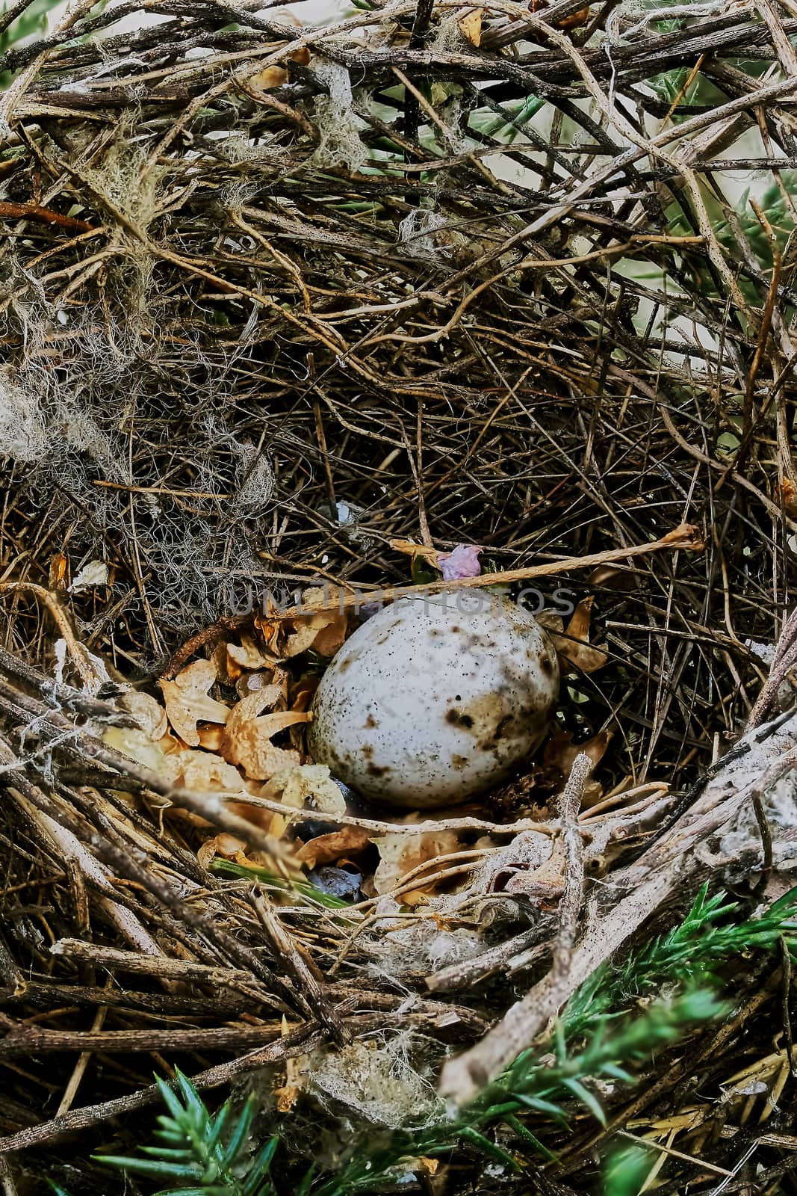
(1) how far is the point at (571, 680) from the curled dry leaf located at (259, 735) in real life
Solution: 3.7 cm.
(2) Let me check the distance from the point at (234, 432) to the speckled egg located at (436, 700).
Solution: 4.4 cm.
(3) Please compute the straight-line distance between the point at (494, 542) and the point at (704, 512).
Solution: 2.7 cm.
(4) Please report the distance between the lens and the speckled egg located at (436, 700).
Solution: 15.1 cm.
